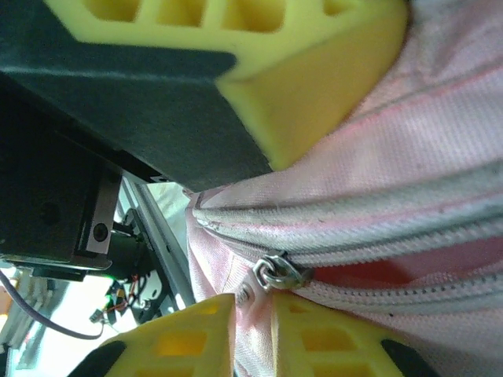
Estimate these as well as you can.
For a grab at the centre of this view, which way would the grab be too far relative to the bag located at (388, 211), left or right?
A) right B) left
B
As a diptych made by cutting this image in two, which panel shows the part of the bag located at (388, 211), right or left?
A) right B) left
A
